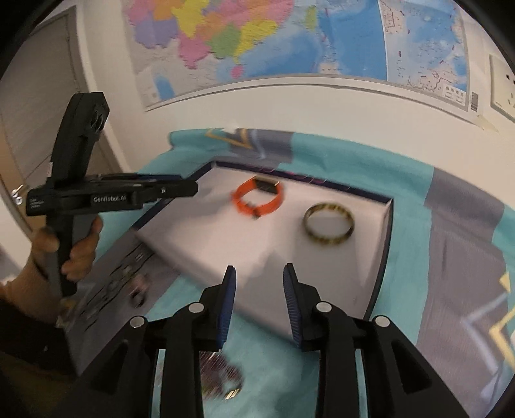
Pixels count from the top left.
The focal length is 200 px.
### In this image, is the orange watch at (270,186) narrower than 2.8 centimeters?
nope

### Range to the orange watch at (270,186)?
about 11 inches

